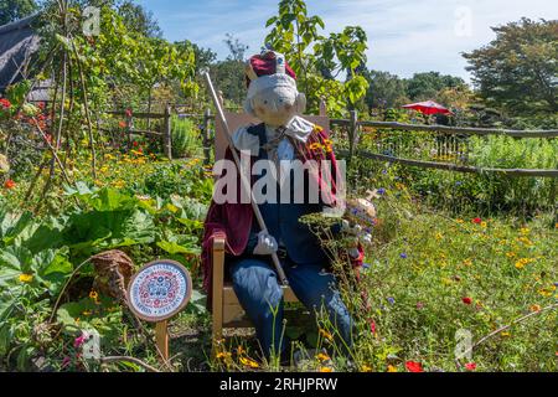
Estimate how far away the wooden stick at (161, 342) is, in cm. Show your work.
Opposite edges: (161, 321), (163, 359)
Physical size ≈ 15.0 cm
Apparent size = √((163 - 161)² + (359 - 321)²) = 38 px
Focal length ≈ 570 px
Depth = focal length × physical size / apparent size = 570 × 15.0 / 38 = 225.0 cm
